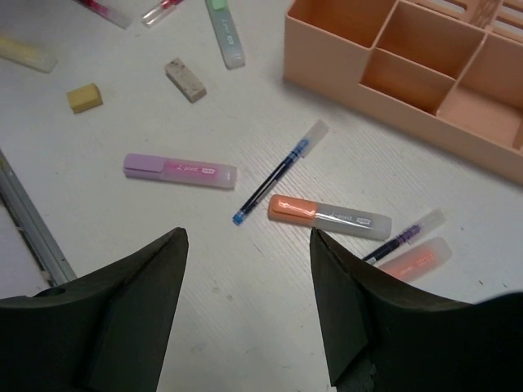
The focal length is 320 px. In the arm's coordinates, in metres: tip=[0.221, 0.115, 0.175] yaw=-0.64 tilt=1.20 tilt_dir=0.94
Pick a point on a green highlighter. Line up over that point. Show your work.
Green highlighter: at (221, 15)
Where the gripper would land: (258, 271)
Error right in the image ≈ -0.048 m
Error up in the image ≈ 0.292 m
Image right, in the arm's axes = (cos(yaw), sin(yaw)) = (cos(-0.64), sin(-0.64)) = (0.802, -0.597)
Image up, in the arm's axes = (-sin(yaw), cos(yaw)) = (0.597, 0.802)
Move = error right · image right + error up · image up = -0.048 · (0.802, -0.597) + 0.292 · (0.597, 0.802) = (0.136, 0.263) m
Target = tip + move = (0.221, 0.115) + (0.136, 0.263) = (0.357, 0.378) m
Distance to move = √(0.136² + 0.263²) = 0.296 m
Lined up before moving (within 0.02 m)? 0.296 ≥ 0.02, so no
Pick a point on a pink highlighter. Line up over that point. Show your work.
Pink highlighter: at (139, 167)
Where the gripper would land: (258, 271)
Error right in the image ≈ -0.123 m
Error up in the image ≈ 0.102 m
Image right, in the arm's axes = (cos(yaw), sin(yaw)) = (cos(-0.64), sin(-0.64)) = (0.802, -0.597)
Image up, in the arm's axes = (-sin(yaw), cos(yaw)) = (0.597, 0.802)
Move = error right · image right + error up · image up = -0.123 · (0.802, -0.597) + 0.102 · (0.597, 0.802) = (-0.038, 0.155) m
Target = tip + move = (0.221, 0.115) + (-0.038, 0.155) = (0.183, 0.270) m
Distance to move = √((-0.038)² + 0.155²) = 0.160 m
Lined up before moving (within 0.02 m)? 0.160 ≥ 0.02, so no
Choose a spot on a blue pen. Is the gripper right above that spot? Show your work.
Blue pen: at (319, 131)
Where the gripper would land: (258, 271)
Error right in the image ≈ 0.062 m
Error up in the image ≈ 0.146 m
Image right, in the arm's axes = (cos(yaw), sin(yaw)) = (cos(-0.64), sin(-0.64)) = (0.802, -0.597)
Image up, in the arm's axes = (-sin(yaw), cos(yaw)) = (0.597, 0.802)
Move = error right · image right + error up · image up = 0.062 · (0.802, -0.597) + 0.146 · (0.597, 0.802) = (0.137, 0.080) m
Target = tip + move = (0.221, 0.115) + (0.137, 0.080) = (0.358, 0.195) m
Distance to move = √(0.137² + 0.080²) = 0.159 m
Lined up (within 0.02 m)? 0.159 ≥ 0.02, so no
